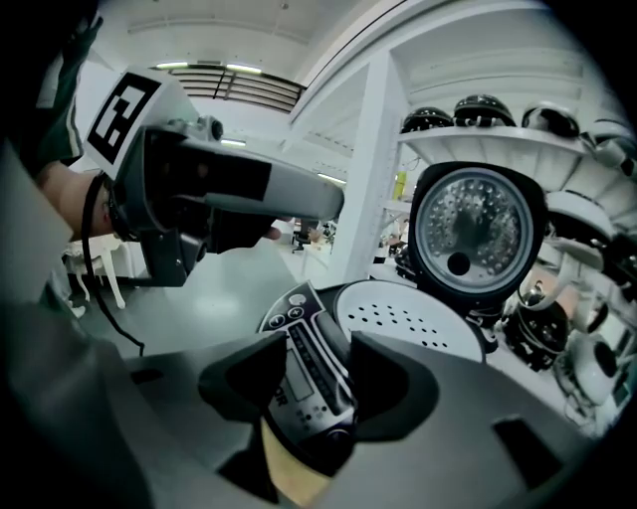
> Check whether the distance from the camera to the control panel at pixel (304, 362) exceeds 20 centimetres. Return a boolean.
false
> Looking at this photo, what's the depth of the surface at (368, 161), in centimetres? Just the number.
79
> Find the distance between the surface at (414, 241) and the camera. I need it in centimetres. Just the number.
31
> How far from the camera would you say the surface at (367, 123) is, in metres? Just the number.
0.77
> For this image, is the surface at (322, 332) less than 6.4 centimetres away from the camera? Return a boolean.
false
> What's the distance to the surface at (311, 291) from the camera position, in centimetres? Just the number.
18
